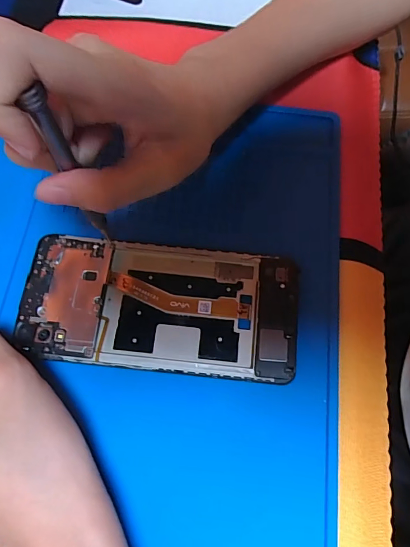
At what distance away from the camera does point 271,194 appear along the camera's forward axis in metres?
0.241

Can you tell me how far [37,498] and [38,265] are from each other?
0.121 meters

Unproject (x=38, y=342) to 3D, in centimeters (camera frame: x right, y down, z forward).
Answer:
(-8.8, 3.6, 20.4)

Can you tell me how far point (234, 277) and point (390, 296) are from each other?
0.202 metres

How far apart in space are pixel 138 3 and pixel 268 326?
274mm

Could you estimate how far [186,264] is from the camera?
0.224 meters

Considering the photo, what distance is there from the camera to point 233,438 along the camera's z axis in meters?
0.202

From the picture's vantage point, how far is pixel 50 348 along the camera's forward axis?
20.3cm

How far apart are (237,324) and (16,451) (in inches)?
4.62

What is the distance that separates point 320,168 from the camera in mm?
248

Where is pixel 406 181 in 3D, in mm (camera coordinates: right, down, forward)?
(290, -131, 552)

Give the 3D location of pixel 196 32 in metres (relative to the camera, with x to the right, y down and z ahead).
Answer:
(-0.007, -0.184, 0.293)

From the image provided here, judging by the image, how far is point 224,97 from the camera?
0.211 m

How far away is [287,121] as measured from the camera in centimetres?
26.2

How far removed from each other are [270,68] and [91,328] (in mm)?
178

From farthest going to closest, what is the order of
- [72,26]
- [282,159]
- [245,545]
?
[72,26]
[282,159]
[245,545]

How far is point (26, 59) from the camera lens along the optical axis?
0.119 meters

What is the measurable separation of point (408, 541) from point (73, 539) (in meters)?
0.326

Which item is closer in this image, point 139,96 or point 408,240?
point 139,96

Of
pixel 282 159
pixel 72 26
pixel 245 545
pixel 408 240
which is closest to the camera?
pixel 245 545

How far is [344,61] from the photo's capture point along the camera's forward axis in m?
0.287

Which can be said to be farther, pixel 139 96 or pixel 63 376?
pixel 63 376

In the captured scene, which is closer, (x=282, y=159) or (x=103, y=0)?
(x=282, y=159)
